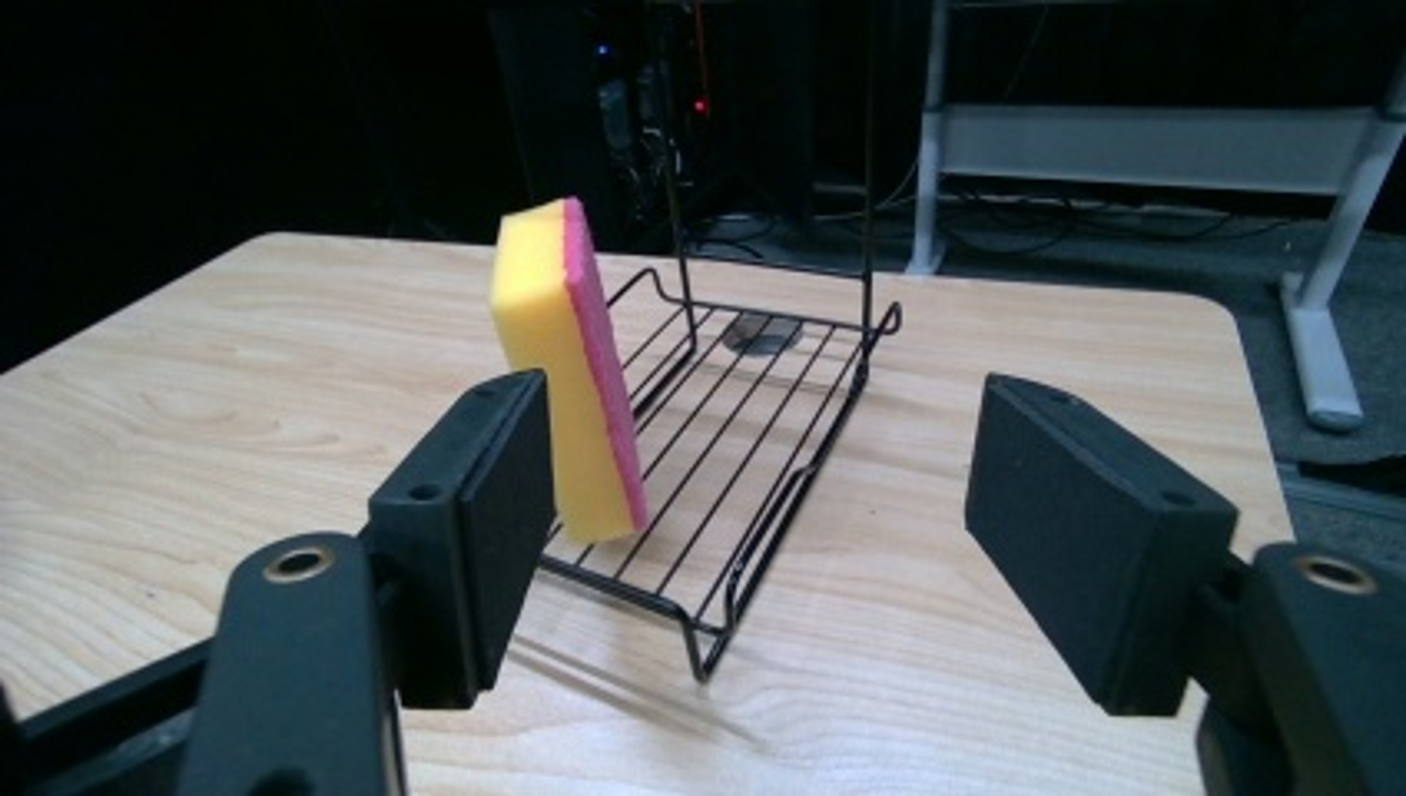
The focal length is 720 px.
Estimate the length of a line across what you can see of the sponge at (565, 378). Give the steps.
Real size: about 12.0 cm
Endpoints: (526, 215), (604, 537)
Size in pixels = sqrt((604 - 526)^2 + (537 - 215)^2) = 331 px
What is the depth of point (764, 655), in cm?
26.5
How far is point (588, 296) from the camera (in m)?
0.22
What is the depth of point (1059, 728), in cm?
23.0
